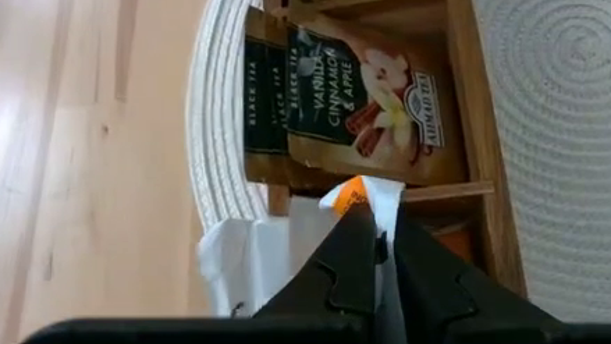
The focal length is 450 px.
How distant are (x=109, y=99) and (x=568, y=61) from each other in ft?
0.763

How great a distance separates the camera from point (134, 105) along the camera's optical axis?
0.248 m

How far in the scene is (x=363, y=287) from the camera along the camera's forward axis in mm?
67

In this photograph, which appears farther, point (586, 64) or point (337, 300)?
point (586, 64)

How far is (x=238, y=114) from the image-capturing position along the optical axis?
0.225m

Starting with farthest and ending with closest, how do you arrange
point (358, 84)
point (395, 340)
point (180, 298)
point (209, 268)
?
point (180, 298) > point (358, 84) > point (209, 268) > point (395, 340)

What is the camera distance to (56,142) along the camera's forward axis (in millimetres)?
257

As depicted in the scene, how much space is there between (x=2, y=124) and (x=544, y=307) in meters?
0.296

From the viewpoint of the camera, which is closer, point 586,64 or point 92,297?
point 586,64

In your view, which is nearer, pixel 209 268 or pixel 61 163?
pixel 209 268

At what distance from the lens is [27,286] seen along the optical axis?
0.783ft

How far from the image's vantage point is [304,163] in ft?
0.478

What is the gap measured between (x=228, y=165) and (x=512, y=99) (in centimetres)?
13.4

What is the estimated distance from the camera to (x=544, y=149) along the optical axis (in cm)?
18.2

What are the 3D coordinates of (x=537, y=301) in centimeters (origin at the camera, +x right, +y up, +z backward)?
(9.0, -5.0, -16.9)

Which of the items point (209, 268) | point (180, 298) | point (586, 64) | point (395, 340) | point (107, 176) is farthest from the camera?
point (107, 176)

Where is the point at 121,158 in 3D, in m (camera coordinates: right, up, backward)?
(-0.095, 0.008, -0.242)

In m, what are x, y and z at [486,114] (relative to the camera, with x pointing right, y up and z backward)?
(0.063, 0.020, -0.151)

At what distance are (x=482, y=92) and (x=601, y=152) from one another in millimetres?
66

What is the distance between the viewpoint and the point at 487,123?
15.0cm

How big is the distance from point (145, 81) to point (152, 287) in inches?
4.28

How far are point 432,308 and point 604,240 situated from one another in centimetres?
14.3

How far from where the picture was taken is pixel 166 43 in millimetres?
252
